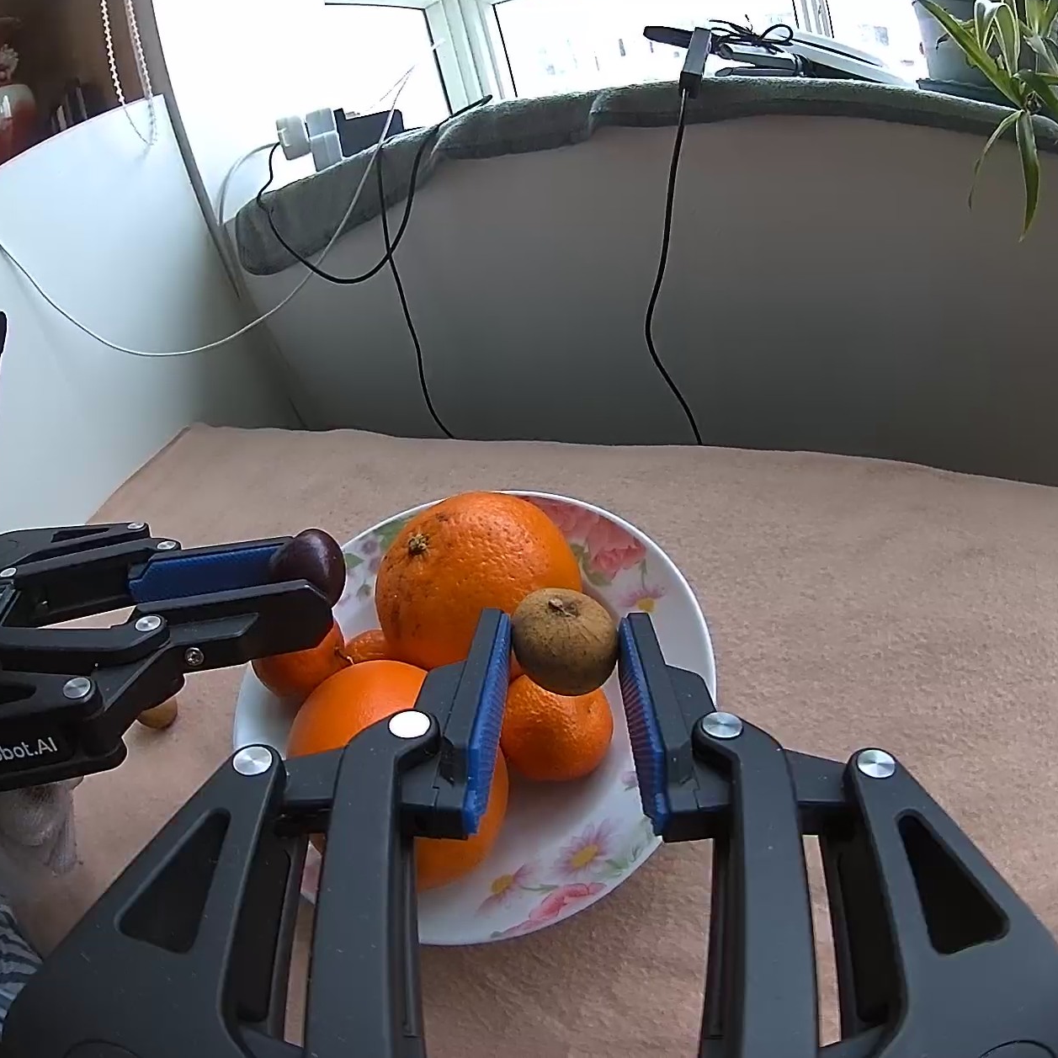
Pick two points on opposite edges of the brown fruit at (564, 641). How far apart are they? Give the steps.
True span ≈ 2.5 cm
Endpoints: (564, 589), (564, 694)
Apparent span = 694 - 589 = 105 px
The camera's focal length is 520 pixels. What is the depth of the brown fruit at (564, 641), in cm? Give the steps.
Depth = focal length × true span / apparent span = 520 × 2.5 / 105 = 12.4 cm
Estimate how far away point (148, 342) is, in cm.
41.1
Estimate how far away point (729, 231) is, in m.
0.302
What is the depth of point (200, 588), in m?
0.126
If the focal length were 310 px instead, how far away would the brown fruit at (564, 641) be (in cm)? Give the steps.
Depth = focal length × true span / apparent span = 310 × 2.5 / 105 = 7.4 cm
